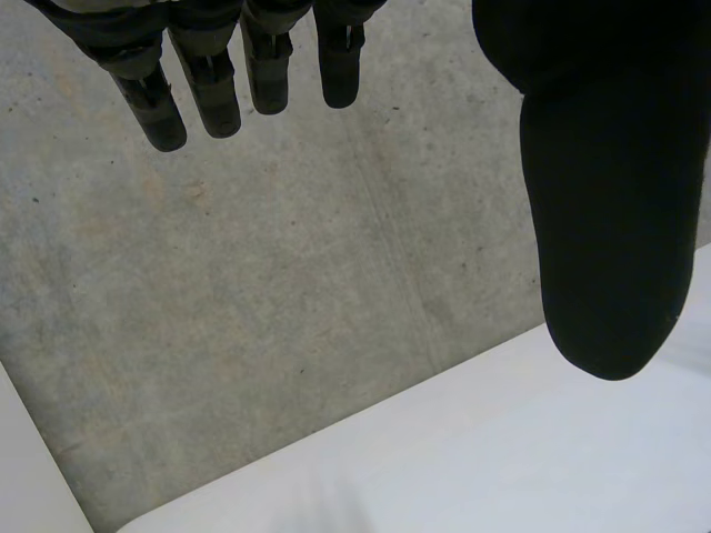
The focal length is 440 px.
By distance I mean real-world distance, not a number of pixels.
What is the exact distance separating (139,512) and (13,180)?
499mm

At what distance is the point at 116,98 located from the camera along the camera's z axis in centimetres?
58.6

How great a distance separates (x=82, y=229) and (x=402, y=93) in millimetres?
502

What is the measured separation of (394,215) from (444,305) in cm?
17.1

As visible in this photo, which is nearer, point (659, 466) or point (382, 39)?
point (659, 466)

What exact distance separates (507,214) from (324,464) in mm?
484

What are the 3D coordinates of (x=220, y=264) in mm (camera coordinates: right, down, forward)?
(-198, -8, 635)

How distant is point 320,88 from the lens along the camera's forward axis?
0.64 m

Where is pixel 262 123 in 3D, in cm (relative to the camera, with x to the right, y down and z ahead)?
(-13.6, -21.2, 63.1)

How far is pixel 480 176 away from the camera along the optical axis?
0.71 meters

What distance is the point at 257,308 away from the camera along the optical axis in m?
0.65

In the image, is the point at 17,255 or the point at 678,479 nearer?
the point at 678,479

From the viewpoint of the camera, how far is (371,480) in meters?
0.52

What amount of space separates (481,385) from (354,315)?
0.22 meters

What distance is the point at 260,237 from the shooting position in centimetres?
64.4

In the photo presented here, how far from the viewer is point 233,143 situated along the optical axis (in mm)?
624

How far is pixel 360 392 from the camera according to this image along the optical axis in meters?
0.70

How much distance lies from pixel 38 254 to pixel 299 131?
0.40 meters

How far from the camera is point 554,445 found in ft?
1.51

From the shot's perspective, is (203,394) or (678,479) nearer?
(678,479)

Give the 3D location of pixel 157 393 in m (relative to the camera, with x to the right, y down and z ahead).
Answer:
(-0.290, 0.180, 0.631)
